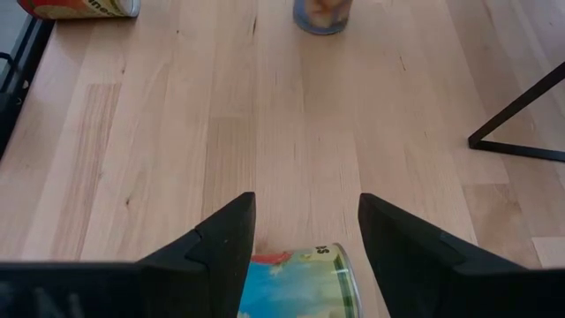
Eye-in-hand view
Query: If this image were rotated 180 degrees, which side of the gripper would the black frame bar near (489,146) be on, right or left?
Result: left
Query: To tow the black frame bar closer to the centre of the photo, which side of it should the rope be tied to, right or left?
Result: left
